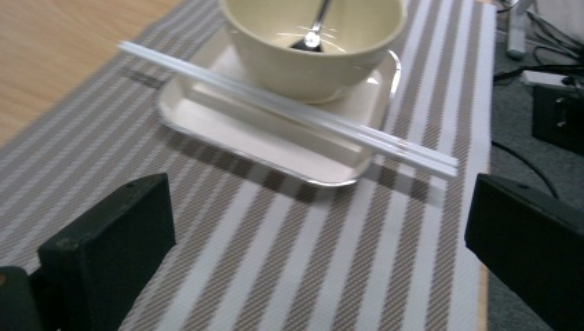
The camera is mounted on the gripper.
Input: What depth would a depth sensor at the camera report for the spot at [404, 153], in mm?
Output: 185
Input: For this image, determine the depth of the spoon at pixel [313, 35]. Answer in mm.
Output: 225
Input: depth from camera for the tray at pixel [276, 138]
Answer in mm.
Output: 210
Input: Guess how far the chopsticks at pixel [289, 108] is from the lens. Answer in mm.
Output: 199
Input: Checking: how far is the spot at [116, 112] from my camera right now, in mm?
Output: 214
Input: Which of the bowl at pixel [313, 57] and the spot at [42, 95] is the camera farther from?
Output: spot at [42, 95]
